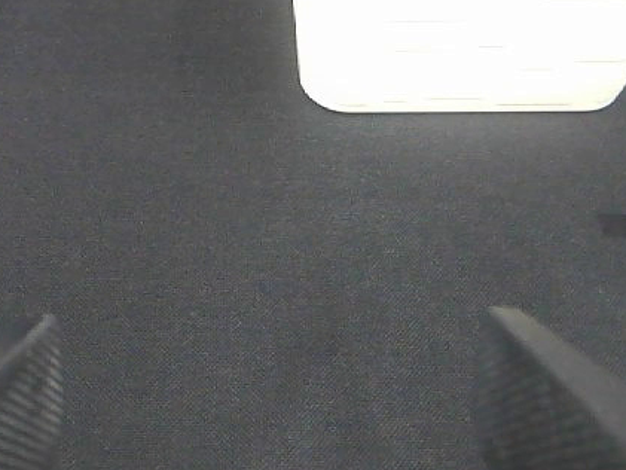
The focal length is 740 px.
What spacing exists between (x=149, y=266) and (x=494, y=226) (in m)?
0.200

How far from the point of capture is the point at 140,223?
1.405 feet

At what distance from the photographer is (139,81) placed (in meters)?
0.496

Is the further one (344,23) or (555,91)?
(555,91)

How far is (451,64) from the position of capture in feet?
1.455

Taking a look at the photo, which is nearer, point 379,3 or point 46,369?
point 46,369

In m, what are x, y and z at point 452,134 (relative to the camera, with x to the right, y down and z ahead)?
(0.090, -0.065, 0.483)

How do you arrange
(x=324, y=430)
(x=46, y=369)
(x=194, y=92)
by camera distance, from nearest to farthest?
(x=46, y=369)
(x=324, y=430)
(x=194, y=92)

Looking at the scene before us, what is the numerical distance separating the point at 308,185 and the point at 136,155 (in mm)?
110

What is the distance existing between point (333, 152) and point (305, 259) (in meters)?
0.083

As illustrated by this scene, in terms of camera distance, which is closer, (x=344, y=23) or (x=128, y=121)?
(x=344, y=23)

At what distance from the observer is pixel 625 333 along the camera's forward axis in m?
0.406

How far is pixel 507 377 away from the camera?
0.107m

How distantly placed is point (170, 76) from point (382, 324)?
0.229 meters

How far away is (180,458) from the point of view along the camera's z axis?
1.162 ft

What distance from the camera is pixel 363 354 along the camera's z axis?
39.1 centimetres

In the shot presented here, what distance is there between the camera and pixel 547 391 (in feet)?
0.316

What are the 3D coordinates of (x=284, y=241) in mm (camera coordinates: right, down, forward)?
(-16, 4, 428)

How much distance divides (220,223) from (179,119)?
0.293ft

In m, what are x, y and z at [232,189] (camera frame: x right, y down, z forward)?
(-0.049, -0.027, 0.448)

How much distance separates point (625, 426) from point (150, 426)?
1.005 feet

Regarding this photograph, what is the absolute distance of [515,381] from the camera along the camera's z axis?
0.105 meters

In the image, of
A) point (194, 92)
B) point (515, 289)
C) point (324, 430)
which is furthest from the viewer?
point (194, 92)
